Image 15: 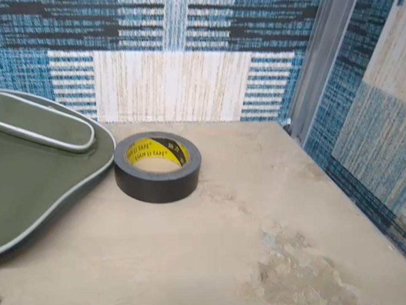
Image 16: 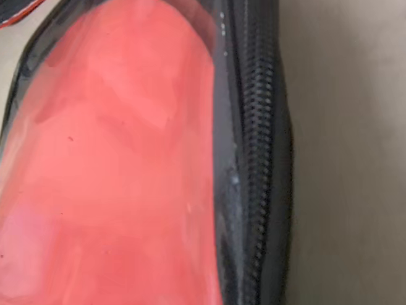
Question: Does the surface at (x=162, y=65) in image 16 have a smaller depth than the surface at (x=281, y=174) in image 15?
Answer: yes

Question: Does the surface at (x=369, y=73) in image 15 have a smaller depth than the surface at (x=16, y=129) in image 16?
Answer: no

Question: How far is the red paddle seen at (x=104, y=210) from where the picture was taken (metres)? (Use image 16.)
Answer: 0.144

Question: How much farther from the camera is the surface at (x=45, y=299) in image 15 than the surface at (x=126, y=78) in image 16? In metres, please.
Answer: 0.052

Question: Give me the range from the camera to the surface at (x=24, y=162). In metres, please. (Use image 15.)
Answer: 0.271

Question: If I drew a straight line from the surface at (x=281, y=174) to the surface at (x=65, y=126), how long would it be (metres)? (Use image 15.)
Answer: 0.293

